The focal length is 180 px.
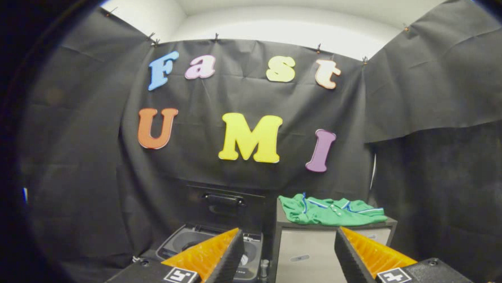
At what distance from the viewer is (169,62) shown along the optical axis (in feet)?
3.812

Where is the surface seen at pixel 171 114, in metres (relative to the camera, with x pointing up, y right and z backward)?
(0.218, -0.540, -1.133)

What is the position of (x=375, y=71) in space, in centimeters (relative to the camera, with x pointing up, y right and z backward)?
(60.1, 81.3, -95.4)

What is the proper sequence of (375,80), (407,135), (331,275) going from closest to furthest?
(331,275), (407,135), (375,80)

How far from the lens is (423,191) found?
0.499 m

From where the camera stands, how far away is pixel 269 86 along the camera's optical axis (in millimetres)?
1118

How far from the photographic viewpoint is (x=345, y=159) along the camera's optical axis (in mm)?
1014

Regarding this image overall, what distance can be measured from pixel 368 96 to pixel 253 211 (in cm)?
117.8

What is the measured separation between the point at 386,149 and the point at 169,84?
1503 mm

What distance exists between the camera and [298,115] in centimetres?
107.5

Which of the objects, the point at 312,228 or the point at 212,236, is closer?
the point at 312,228

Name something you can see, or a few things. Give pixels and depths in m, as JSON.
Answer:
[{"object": "pale cabinet", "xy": [307, 281], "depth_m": 0.399}]

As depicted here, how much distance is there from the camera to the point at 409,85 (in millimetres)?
621

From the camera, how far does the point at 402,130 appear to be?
67.2cm

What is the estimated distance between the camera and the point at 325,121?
3.526ft

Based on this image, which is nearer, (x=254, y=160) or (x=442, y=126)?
(x=442, y=126)

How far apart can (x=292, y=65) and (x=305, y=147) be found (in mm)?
663

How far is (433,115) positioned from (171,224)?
1661mm
